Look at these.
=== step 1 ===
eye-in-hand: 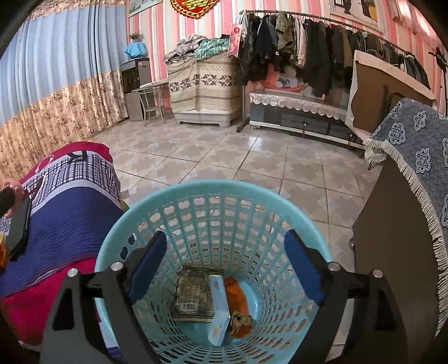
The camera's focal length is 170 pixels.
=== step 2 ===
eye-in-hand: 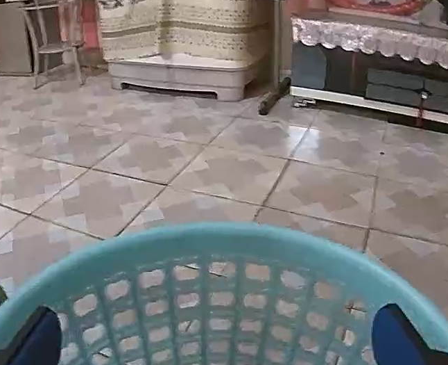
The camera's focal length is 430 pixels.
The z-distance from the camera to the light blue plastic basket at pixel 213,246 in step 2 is 0.27 metres.
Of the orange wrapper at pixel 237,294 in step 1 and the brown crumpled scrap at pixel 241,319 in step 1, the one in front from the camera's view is the brown crumpled scrap.
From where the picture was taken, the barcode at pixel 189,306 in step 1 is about 0.27 metres away.
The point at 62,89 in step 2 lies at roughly 2.17 metres from the camera.
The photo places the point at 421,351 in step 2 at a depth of 0.09 metres.
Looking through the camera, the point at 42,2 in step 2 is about 2.25 metres away.
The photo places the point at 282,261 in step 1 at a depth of 0.23 metres.
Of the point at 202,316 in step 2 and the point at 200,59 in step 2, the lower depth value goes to the point at 202,316 in step 2.
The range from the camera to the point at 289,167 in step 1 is 1.19 metres.
